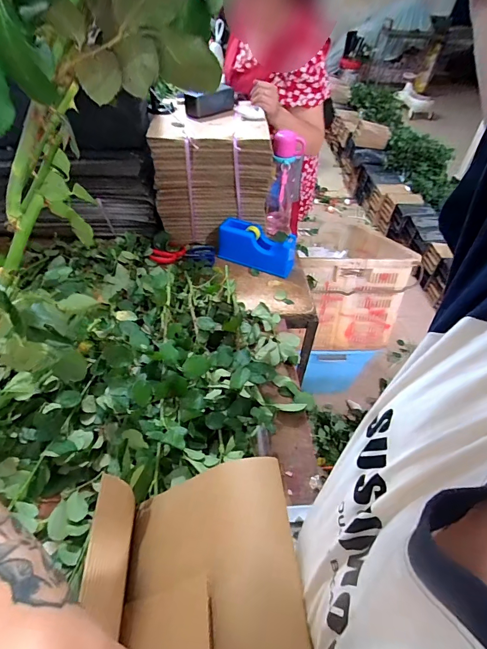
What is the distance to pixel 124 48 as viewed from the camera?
0.684 feet

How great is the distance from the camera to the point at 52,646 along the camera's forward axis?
0.195m

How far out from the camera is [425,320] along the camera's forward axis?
228.5cm

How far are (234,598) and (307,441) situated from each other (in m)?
0.336

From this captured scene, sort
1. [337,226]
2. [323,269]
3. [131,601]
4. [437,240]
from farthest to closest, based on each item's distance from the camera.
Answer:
[437,240], [337,226], [323,269], [131,601]

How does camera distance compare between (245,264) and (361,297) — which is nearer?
(245,264)

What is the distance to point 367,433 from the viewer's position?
0.311 metres

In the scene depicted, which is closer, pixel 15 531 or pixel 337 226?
pixel 15 531

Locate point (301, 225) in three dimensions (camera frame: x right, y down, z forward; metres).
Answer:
(0.302, -0.522, 1.894)

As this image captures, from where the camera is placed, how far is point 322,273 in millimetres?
1204

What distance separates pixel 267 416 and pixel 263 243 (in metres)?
0.501

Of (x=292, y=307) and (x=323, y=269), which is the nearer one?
(x=292, y=307)

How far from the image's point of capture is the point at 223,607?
31.3 centimetres

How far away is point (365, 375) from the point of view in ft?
6.180

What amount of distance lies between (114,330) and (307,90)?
0.994 meters

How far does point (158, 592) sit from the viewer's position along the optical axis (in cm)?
36.0

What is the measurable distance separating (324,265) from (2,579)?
1.097m

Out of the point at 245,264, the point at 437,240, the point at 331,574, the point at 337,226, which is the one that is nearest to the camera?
the point at 331,574

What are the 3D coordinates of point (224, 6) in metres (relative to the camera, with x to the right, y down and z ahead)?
(-0.058, -0.963, 1.094)

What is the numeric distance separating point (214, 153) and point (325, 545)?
2.690 feet

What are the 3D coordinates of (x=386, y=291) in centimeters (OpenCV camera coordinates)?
(50.0, -11.8, 126.9)

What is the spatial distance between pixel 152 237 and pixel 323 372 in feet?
3.000

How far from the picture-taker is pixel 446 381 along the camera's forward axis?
0.246 meters
